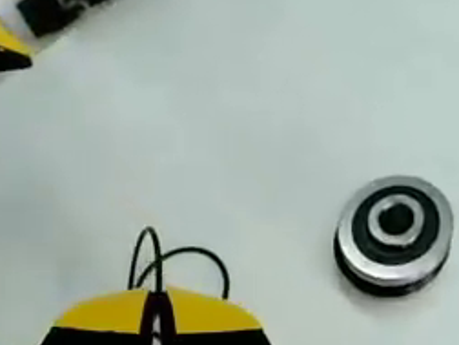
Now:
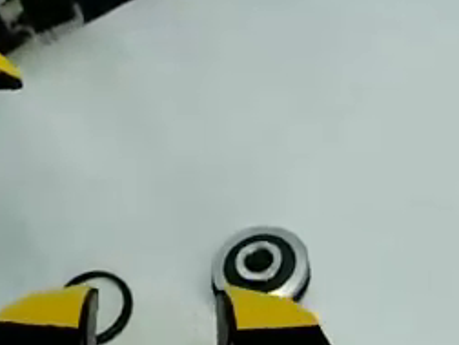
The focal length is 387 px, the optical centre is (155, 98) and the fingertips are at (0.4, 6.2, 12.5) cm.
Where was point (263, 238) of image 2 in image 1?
[399, 190]
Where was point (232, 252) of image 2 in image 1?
[362, 209]
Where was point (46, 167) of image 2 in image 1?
[108, 136]
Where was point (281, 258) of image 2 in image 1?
[423, 217]
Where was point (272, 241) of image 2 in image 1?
[411, 195]
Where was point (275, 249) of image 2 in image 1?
[416, 205]
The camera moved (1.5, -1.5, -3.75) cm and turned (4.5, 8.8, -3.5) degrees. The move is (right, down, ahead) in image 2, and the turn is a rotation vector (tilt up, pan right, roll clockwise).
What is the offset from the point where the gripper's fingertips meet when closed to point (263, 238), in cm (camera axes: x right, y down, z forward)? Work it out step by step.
Match in image 1: (399, 190)
Lens distortion: too large to triangulate
Depth: about 15.8 cm
Right of the camera: about 4.7 cm
Down from the camera: about 6.1 cm
From the fingertips = (right, down, depth) - fingertips = (4.7, 6.1, 15.8) - (0.4, 6.2, 12.5) = (4.3, -0.1, 3.3) cm
Would closing now pinch that exact spot? no
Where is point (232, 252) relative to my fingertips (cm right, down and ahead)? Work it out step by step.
Match in image 1: (362, 209)
Lens distortion: too large to triangulate
Depth: about 15.8 cm
Right of the camera: about 3.4 cm
Down from the camera: about 6.8 cm
From the fingertips = (right, down, depth) - fingertips = (3.4, 6.8, 15.8) - (0.4, 6.2, 12.5) = (3.0, 0.6, 3.3) cm
Would closing now pinch that exact spot? no
